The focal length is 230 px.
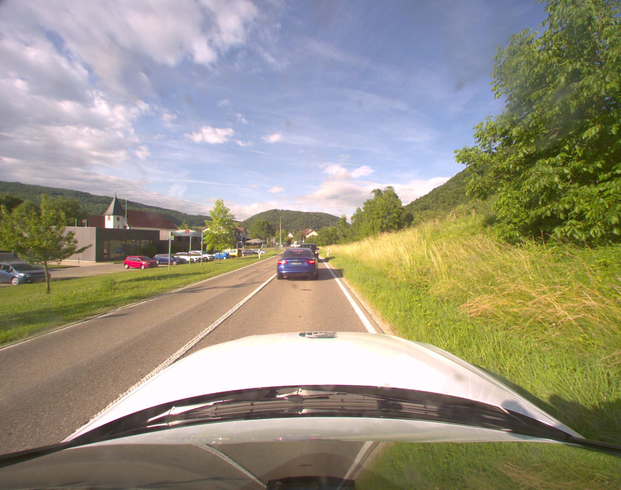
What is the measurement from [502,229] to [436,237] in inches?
218

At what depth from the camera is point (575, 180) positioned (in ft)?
20.7

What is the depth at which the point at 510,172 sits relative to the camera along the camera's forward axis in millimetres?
8110

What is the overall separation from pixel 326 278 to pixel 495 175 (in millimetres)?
7493

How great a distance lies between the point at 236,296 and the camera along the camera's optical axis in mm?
6980

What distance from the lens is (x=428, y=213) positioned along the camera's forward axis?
65.9 meters

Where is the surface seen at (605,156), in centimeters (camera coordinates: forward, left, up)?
(612, -764, 226)

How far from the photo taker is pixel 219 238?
2896 cm

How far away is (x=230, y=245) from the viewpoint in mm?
30517

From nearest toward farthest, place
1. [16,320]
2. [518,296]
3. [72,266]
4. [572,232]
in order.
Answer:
[518,296] → [572,232] → [16,320] → [72,266]

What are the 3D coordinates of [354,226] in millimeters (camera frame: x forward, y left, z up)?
(34151, -5812, 2417)

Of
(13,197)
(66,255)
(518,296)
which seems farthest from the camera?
(13,197)

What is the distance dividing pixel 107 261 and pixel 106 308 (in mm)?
38408

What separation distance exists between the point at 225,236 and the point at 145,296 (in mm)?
23716

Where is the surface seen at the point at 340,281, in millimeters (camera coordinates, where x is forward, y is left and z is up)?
(9511, -1033, -1536)

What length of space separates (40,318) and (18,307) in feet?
10.7

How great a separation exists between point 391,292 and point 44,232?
1488 cm

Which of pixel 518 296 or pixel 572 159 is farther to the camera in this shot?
pixel 572 159

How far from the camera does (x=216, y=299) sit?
6.67m

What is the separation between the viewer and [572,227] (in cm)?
540

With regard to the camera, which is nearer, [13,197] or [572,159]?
[572,159]

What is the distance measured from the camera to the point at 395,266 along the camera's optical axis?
9904 millimetres
